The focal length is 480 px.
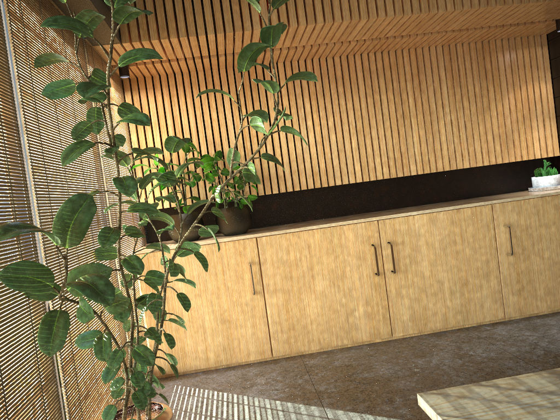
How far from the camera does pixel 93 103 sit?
12.8 ft

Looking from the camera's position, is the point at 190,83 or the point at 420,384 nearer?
the point at 420,384

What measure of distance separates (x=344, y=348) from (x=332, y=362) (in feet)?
1.21

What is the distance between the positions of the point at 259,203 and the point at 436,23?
2609 millimetres

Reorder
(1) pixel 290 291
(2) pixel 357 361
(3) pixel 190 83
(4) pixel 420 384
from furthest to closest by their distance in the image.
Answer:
(3) pixel 190 83 → (1) pixel 290 291 → (2) pixel 357 361 → (4) pixel 420 384

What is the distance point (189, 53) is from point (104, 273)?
9.91 feet

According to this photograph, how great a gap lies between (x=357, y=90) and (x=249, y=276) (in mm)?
2540

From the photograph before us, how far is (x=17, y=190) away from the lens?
2.27 meters

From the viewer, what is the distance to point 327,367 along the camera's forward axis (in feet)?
14.6

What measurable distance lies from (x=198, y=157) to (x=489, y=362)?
3453mm

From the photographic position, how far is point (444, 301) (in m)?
4.98

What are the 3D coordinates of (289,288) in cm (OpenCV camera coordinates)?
(9, 78, 481)

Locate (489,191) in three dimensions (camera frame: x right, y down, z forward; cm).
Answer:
(253, -23, 585)

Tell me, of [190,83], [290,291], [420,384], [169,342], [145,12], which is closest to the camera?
[145,12]

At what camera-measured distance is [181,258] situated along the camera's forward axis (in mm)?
4697

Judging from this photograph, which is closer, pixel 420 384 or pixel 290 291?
pixel 420 384

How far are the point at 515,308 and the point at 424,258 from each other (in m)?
1.13

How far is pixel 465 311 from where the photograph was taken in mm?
5004

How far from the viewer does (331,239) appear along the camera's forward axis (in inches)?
191

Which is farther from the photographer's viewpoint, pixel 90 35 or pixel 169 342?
pixel 169 342

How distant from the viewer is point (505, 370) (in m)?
3.87

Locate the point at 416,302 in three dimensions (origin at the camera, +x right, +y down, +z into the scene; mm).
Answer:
(1392, 946, 4949)

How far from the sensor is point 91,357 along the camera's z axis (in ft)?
9.82
